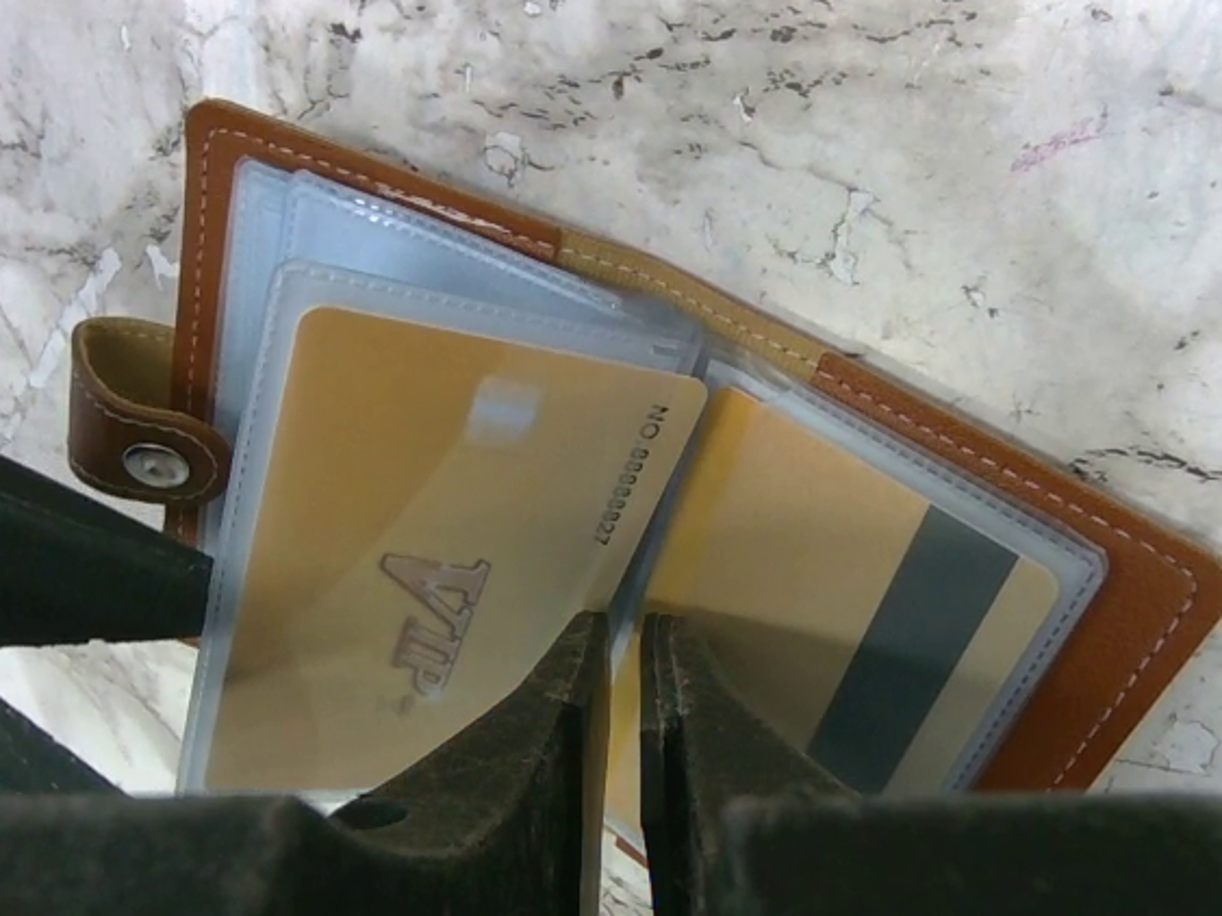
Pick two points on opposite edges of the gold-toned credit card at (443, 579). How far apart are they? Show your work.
Actual span ≈ 5.1 cm
Endpoints: (251, 543), (593, 608)
Span in pixels = √((593 − 251)² + (608 − 543)²) = 348 px
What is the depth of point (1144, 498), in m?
0.115
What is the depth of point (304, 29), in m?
0.162
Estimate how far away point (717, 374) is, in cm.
13.4
